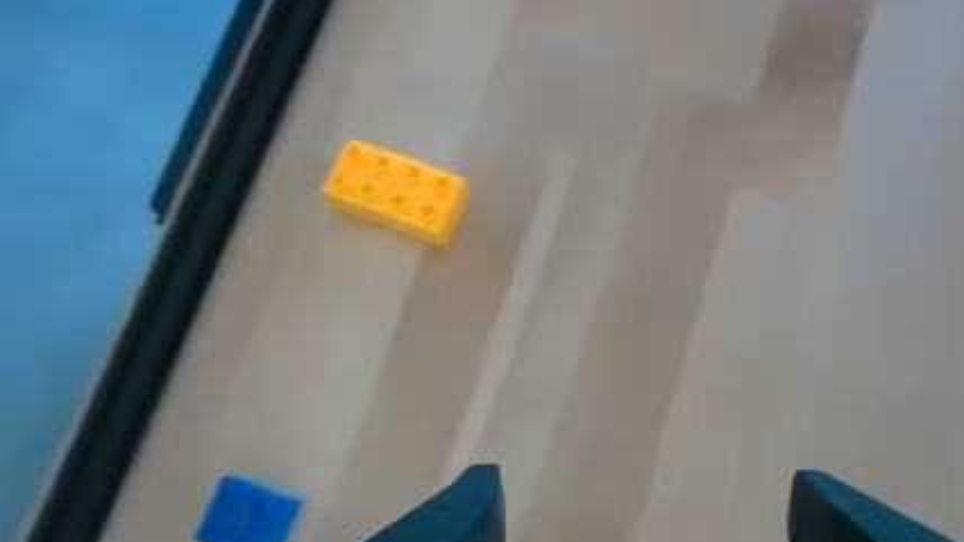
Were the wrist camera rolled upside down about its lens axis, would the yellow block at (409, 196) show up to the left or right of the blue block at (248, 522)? Left.
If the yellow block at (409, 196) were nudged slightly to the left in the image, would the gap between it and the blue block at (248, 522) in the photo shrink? Yes.
